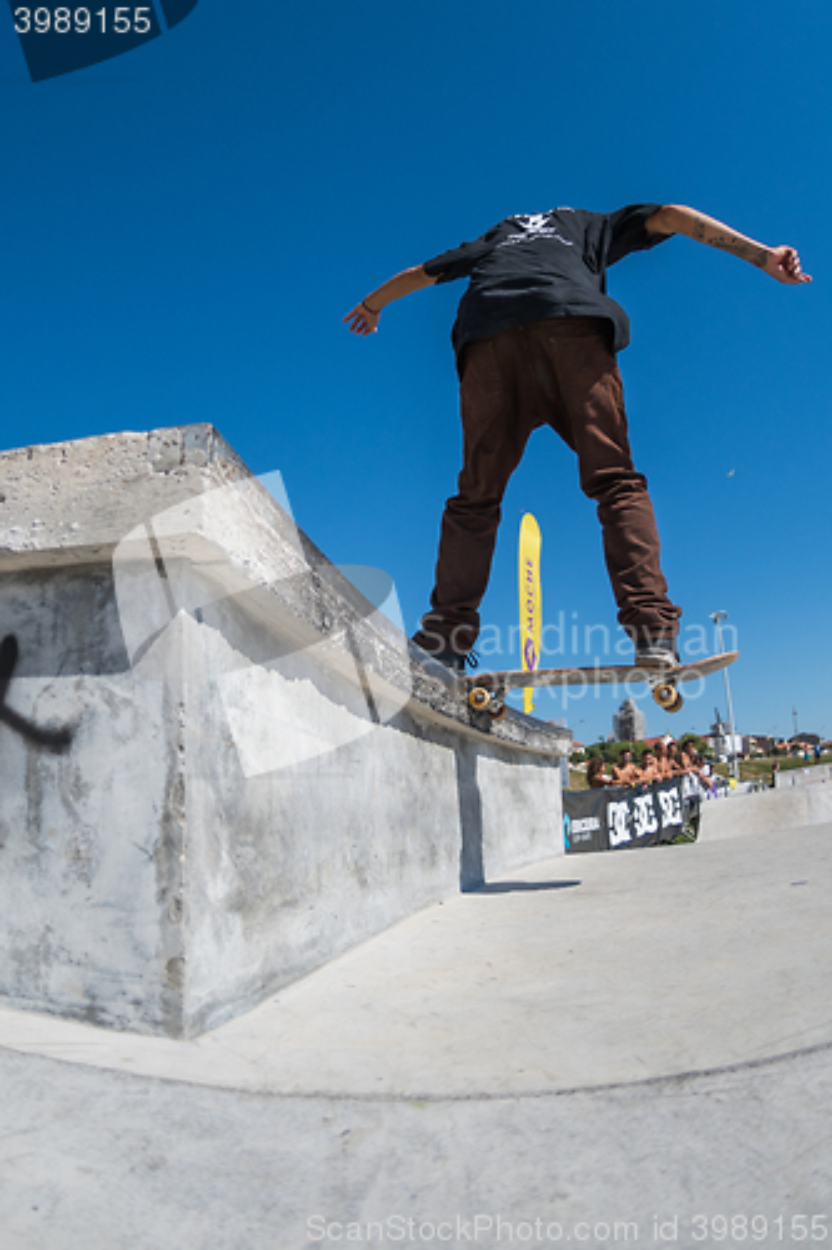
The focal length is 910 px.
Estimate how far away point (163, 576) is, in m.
1.446
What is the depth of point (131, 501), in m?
1.445
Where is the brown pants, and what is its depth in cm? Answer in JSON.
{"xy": [495, 448], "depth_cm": 261.3}
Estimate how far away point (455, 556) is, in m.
2.634
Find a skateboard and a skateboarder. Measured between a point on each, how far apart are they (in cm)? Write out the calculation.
Skateboard: pixel (590, 676), depth ≈ 260.5 cm
Skateboarder: pixel (555, 386), depth ≈ 253.6 cm
Offset in the image plane ≈ 81.6 cm
Depth offset = 260.5 - 253.6 = 6.9 cm
Straight-line distance = √(offset in the image plane² + depth offset²) = √(81.6² + 6.9²) = 81.9 cm
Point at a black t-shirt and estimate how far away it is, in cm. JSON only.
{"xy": [543, 271], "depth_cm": 245.2}
